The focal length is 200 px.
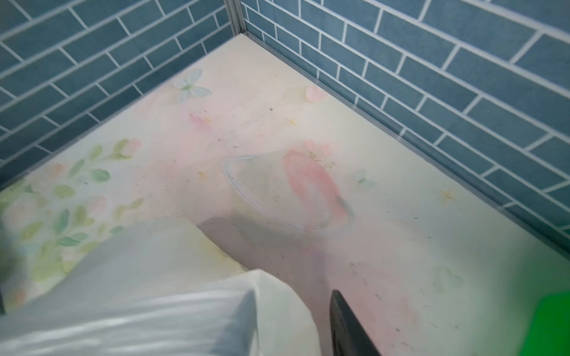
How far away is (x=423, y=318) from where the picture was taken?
29.0cm

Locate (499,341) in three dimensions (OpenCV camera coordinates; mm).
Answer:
(303, 216, 271)

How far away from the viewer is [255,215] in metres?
0.379

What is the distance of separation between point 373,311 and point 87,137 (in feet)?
2.250

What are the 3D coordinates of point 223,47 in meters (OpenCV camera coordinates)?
(-0.175, -0.348, 0.596)

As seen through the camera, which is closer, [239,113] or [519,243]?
[519,243]

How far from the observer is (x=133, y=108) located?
1.706ft

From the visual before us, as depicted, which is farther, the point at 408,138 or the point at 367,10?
the point at 408,138

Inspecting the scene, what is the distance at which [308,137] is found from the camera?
444mm

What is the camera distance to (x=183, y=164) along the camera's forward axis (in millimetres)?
440

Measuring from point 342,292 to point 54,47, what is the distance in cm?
68.9

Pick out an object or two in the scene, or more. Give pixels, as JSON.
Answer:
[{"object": "plastic bag", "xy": [136, 302]}]

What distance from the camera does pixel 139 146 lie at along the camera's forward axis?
1.541 feet

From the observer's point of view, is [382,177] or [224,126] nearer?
[382,177]

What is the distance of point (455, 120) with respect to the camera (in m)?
0.336

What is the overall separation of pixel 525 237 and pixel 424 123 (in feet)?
0.785

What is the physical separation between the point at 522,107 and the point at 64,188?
2.648ft

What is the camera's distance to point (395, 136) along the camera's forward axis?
437 millimetres
